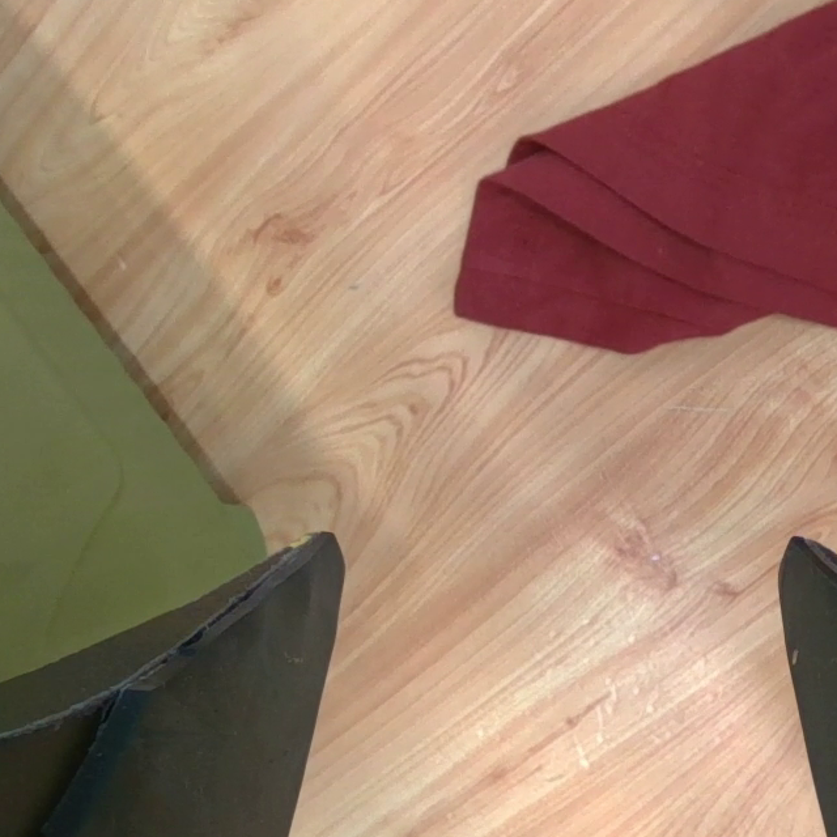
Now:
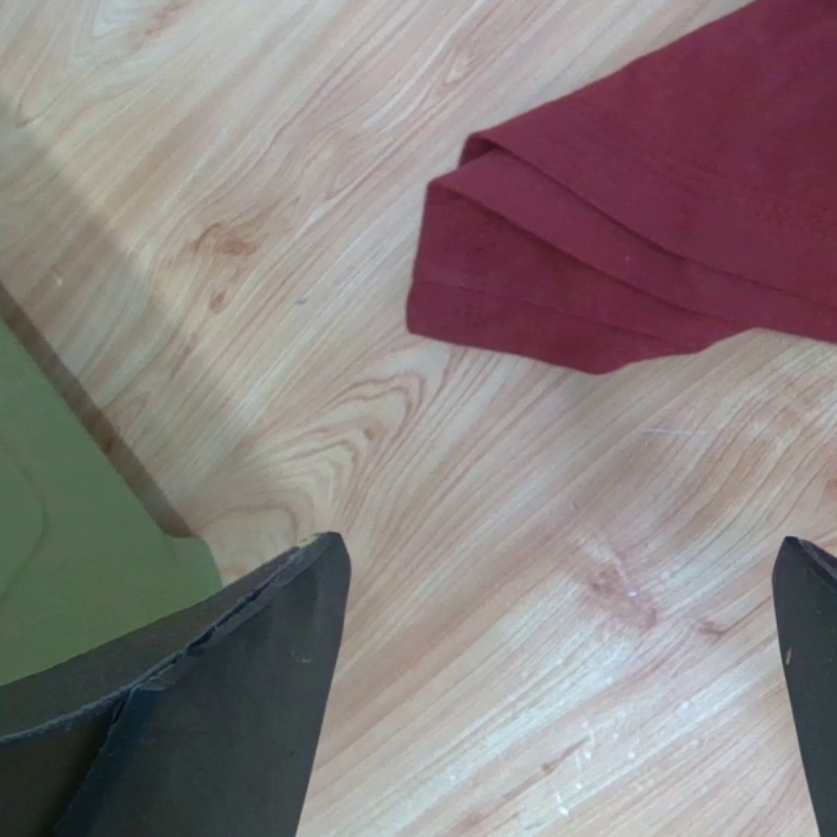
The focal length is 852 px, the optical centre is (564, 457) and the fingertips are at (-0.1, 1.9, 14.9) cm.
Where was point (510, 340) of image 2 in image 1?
[550, 323]
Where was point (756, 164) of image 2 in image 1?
[778, 167]
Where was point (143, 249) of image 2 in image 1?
[205, 236]
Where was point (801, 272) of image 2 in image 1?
[815, 265]
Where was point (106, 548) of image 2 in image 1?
[172, 505]
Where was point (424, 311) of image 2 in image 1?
[470, 297]
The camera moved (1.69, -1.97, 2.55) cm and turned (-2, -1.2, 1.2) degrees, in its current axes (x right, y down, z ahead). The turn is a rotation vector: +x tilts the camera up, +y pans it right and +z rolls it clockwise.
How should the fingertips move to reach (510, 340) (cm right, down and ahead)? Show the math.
In image 1: (550, 323)
Lens distortion: small
Corrected for the turn = (550, 323) rotated by (2, 1.2, -1.2) degrees = (565, 293)
Shift in x = 565 - 510 = 55 px
Pixels from centre = 565 - 564 = 1 px
Depth = (focal length × move right - pixels from centre × move ahead) / shift = (852 × 1.69 - 1 × 2.55) / 55 = (1439.88 - 2.55) / 55 = 1437.33 / 55 = 26.1 cm
Right of the camera = (x - centre x) × depth / focal length = (510 - 564) × 26.1 / 852 = -1.7 cm
Down from the camera = (y - centre y) × depth / focal length = (340 - 457) × 26.1 / 852 = -3.6 cm
From the fingertips = (right, down, depth) - fingertips = (-1.7, -3.6, 26.1) - (-0.1, 1.9, 14.9) = (-1.6, -5.5, 11.2) cm
Between the fingers? no
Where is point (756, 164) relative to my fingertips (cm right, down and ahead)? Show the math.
In image 1: (778, 167)
Lens distortion: small
Corrected for the turn = (778, 167) rotated by (2, 1.2, -1.2) degrees = (793, 127)
Shift in x = 793 - 756 = 37 px
Pixels from centre = 793 - 564 = 229 px
Depth = (focal length × move right - pixels from centre × move ahead) / shift = (852 × 1.69 - 229 × 2.55) / 37 = (1439.88 - 583.95) / 37 = 855.93 / 37 = 23.1 cm
Right of the camera = (x - centre x) × depth / focal length = (756 - 564) × 23.1 / 852 = 5.2 cm
Down from the camera = (y - centre y) × depth / focal length = (164 - 457) × 23.1 / 852 = -7.9 cm
From the fingertips = (right, down, depth) - fingertips = (5.2, -7.9, 23.1) - (-0.1, 1.9, 14.9) = (5.3, -9.8, 8.2) cm
Between the fingers? no
